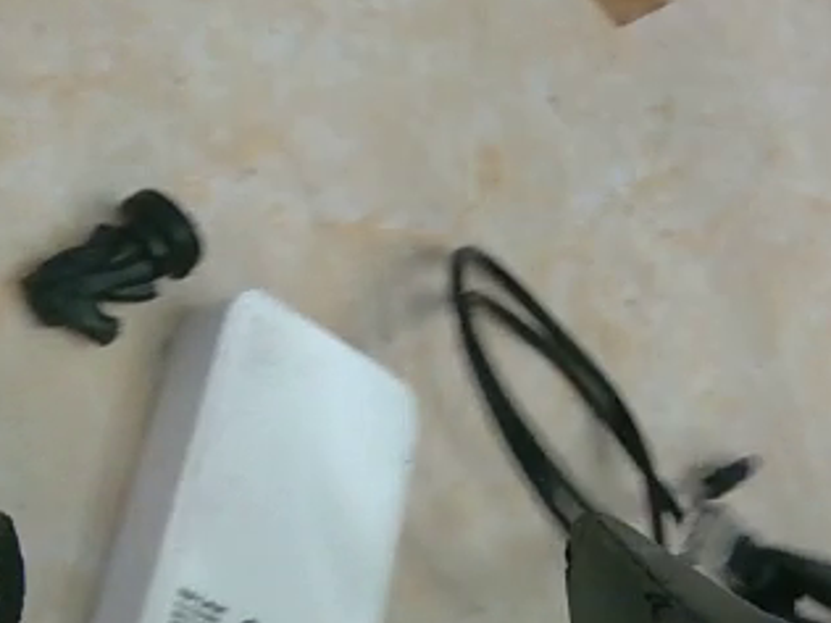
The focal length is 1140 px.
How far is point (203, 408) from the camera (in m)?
0.268
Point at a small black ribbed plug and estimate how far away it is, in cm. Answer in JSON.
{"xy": [143, 251], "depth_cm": 27.2}
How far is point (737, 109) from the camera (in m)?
0.544
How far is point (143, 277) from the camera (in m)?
0.273
